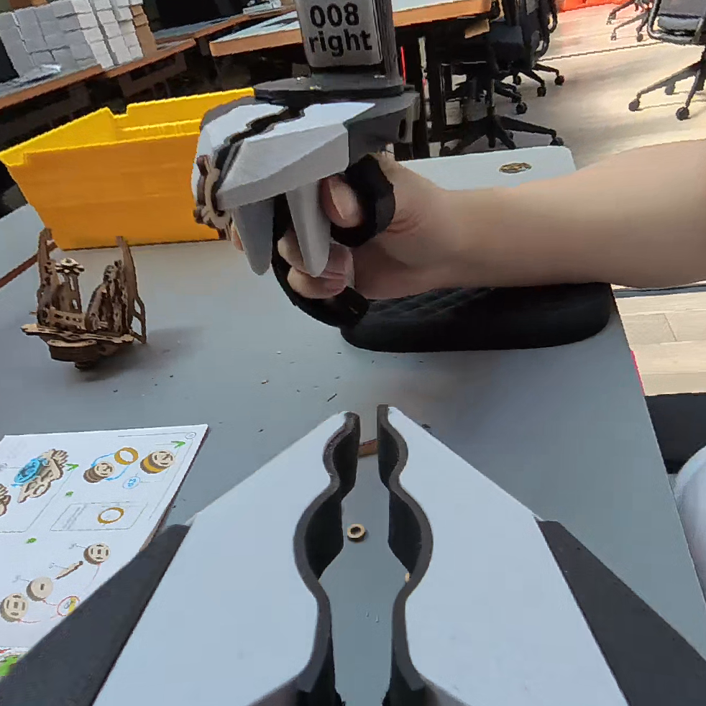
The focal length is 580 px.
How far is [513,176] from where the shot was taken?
678 millimetres

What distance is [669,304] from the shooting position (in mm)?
1883

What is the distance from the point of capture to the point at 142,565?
0.084 metres

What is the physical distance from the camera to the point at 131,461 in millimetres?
336

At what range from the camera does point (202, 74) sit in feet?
15.547

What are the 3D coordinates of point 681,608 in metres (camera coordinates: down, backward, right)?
(0.098, -0.200, 0.125)

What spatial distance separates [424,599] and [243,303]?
44.7 cm

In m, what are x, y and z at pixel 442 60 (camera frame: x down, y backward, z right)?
(-1.389, -3.239, 0.454)

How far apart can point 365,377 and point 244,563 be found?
0.967 feet

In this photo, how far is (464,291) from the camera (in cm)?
41.5

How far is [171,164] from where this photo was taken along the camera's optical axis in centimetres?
60.7

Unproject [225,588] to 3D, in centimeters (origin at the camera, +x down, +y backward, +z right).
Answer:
(3.5, -7.9, -1.9)

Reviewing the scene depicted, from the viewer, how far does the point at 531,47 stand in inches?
118.75

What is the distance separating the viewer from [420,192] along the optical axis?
31.3 cm
